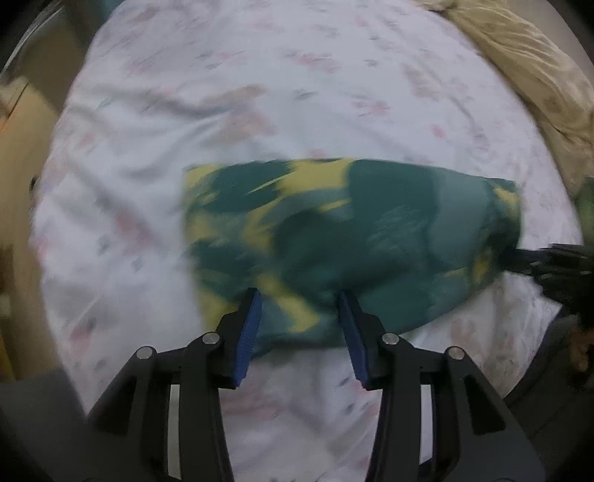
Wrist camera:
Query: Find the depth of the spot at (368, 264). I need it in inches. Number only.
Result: 4.9
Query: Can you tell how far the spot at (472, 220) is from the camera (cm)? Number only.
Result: 13.2
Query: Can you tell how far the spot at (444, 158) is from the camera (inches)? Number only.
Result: 7.9
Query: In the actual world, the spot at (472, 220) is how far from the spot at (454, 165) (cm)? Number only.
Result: 10.6
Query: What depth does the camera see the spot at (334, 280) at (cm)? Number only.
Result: 12.3
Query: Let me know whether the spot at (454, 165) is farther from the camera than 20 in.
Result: No
